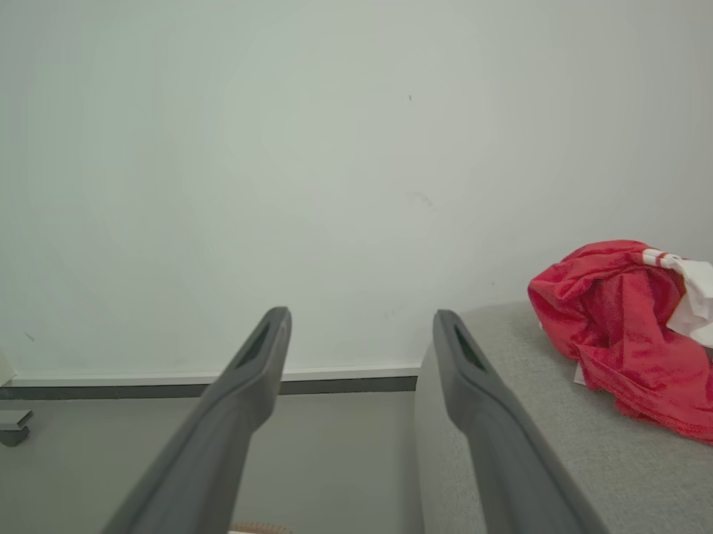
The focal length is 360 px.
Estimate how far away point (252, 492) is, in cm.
63.6
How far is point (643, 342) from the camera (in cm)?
26.2
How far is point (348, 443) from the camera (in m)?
0.717
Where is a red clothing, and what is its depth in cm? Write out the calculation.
Position in the image: (606, 297)
Opposite edges: (578, 250), (702, 440)
Size in pixels = sqrt((702 - 578)^2 + (440 - 250)^2) = 227 px
Physical size ≈ 17.2 cm
Depth = focal length * physical size / size in pixels = 360 * 17.2 / 227 = 27.3 cm
